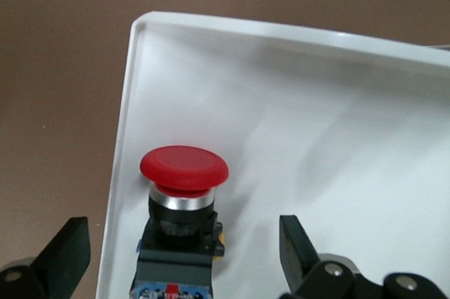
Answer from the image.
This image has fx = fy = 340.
what depth is the button at (x=182, y=214) at
~142 mm
